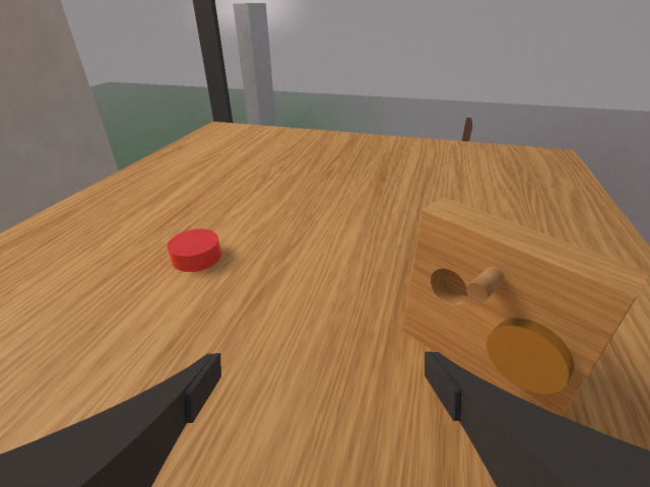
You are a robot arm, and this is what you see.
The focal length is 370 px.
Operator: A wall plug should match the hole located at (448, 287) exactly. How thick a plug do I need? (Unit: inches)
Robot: about 1.0 inches
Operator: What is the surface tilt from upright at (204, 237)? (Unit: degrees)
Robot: about 90°
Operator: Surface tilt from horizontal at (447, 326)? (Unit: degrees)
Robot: about 90°
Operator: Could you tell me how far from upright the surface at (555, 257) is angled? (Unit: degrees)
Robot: about 89°
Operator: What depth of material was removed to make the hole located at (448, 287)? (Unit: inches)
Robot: about 0.5 inches
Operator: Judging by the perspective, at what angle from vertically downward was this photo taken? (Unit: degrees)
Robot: about 56°
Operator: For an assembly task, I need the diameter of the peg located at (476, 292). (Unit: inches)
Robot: about 0.4 inches
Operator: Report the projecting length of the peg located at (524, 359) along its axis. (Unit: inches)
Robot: about 0.3 inches
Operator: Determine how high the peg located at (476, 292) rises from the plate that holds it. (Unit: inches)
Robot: about 0.7 inches
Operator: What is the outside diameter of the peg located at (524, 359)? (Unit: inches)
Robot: about 1.6 inches
